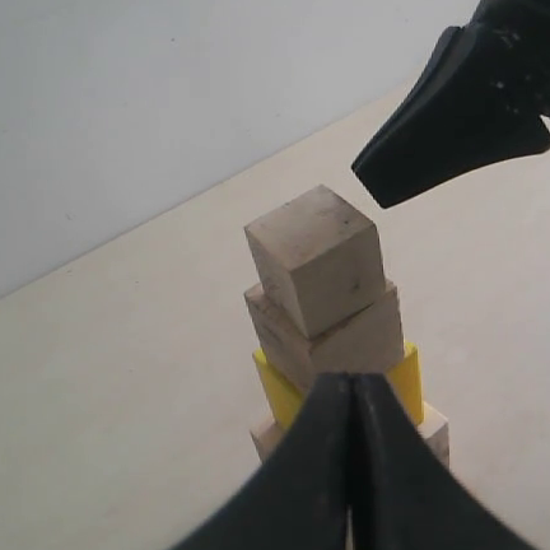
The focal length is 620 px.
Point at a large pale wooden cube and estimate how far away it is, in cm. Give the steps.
Position in the image: (315, 248)
Endpoints: (287, 204), (352, 314)
Size in the image = sqrt((352 - 287)**2 + (314 - 204)**2) = 128 px
Real size ~ 5.4 cm
Distance = focal length * real size / size in the image = 620 * 5.4 / 128 = 26.2 cm
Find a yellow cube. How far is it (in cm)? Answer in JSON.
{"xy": [285, 399], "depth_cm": 31.0}
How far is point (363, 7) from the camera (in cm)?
75.7
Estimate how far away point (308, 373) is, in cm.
27.0
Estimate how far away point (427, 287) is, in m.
0.547
